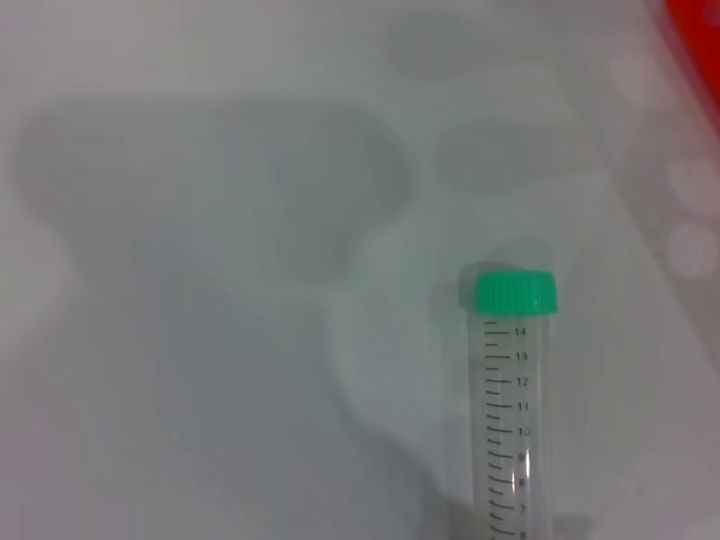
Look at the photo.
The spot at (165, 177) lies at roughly 7.2 in from the camera.
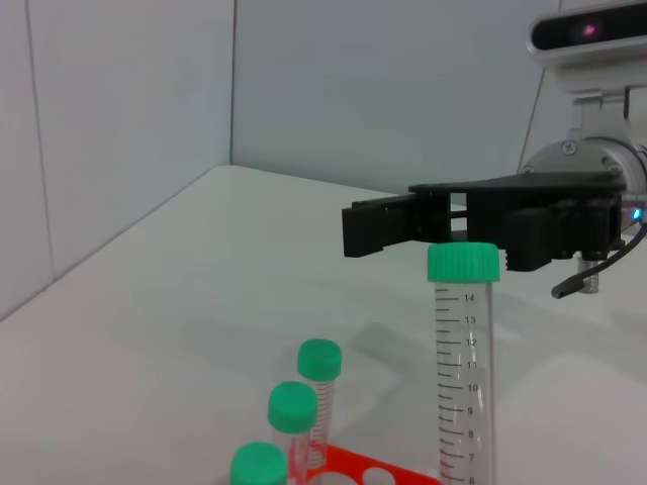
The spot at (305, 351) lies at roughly 11.3 in from the camera.
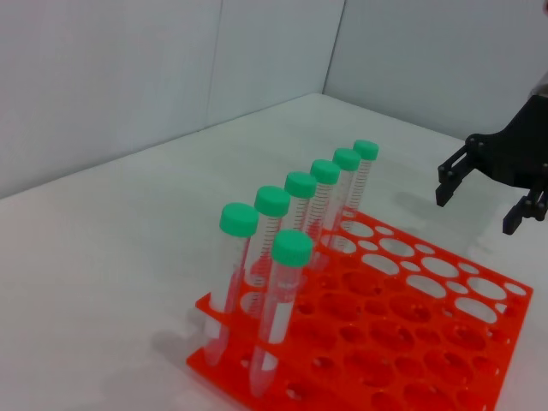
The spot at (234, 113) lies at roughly 30.1 in from the camera.
